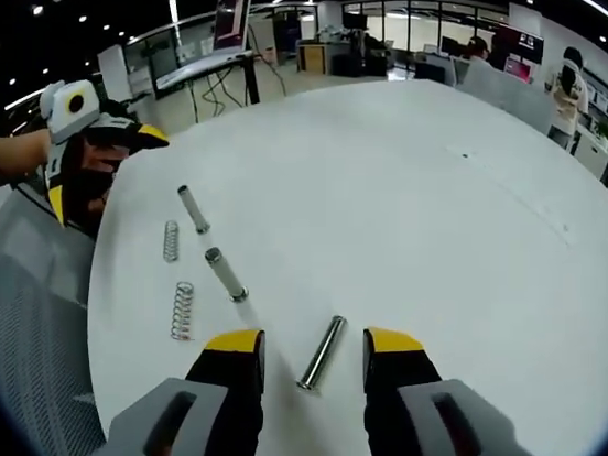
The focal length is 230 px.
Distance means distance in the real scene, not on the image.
The Euclidean distance from the point at 191,316 to the point at 283,64 measures five thousand nine hundred eighty-two millimetres.
The depth of the point at 268,382 is one hundred thirty-two millimetres.
From where the picture was taken, the point at 117,254 is about two hundred thirty-one millimetres away.
The real-world distance between the point at 268,382 and the point at 231,210 is approximately one hundred eighty-nine millimetres.
The point at 148,176 is at a depth of three hundred sixty-five millimetres.
The distance from the point at 324,403 to the point at 148,176 is four hundred forty-nine millimetres.
